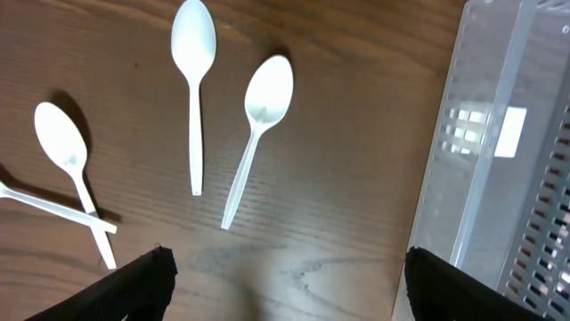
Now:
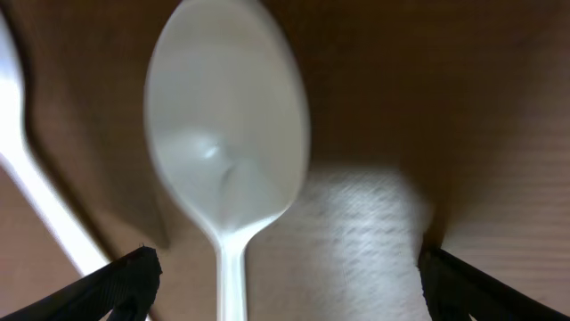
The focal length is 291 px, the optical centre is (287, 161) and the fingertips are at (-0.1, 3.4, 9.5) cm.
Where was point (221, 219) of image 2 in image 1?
[257, 117]
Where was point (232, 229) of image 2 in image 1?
[260, 123]
